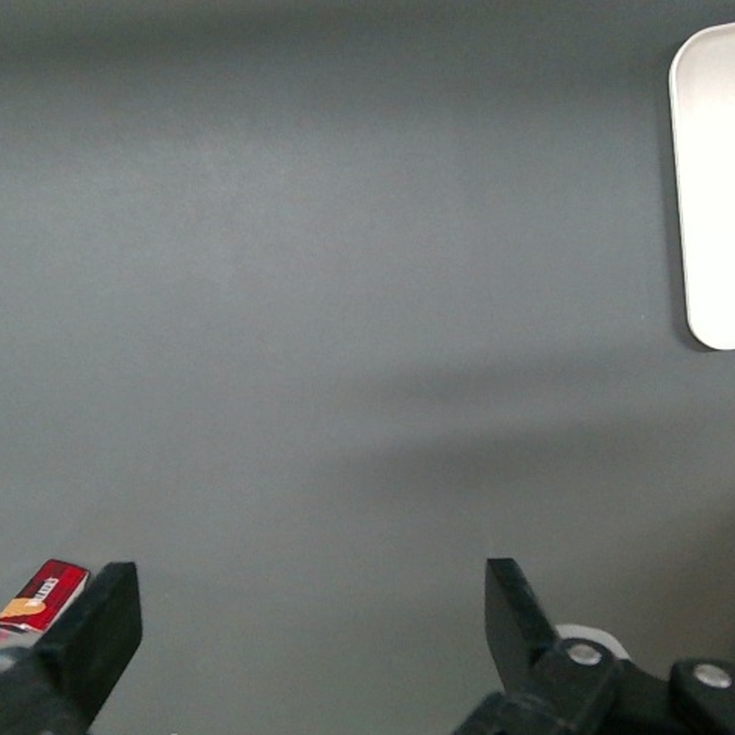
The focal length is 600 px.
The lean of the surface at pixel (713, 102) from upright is 89°.
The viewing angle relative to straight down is 10°.
